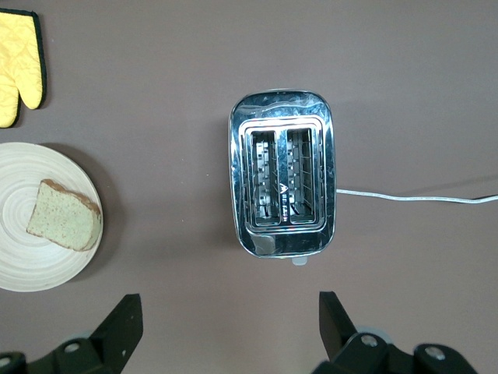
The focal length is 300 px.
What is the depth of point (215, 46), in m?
0.592
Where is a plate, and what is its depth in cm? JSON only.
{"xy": [19, 269], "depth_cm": 63.1}
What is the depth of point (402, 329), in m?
0.665
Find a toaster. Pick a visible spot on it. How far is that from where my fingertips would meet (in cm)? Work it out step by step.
Where the fingertips would meet: pixel (231, 298), depth ≈ 16.4 cm
Toaster: pixel (285, 182), depth ≈ 44.6 cm
Ahead = object depth - fingertip depth = 44.6 - 16.4 = 28.2 cm
Right of the fingertips ≈ 6.1 cm
Down from the fingertips ≈ -6.8 cm
Distance = sqrt(ahead^2 + right^2 + down^2) = sqrt(28.2^2 + 6.1^2 + (-6.8)^2) = 29.6 cm
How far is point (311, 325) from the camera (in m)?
0.665
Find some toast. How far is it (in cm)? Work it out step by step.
Location: (66, 216)
Opposite edges: (35, 204), (101, 231)
Size in the image = sqrt((101 - 35)^2 + (231 - 204)^2) = 71 px
Actual size ≈ 14.6 cm
Distance from the camera = focal length * actual size / size in the image = 300 * 14.6 / 71 = 61.7 cm
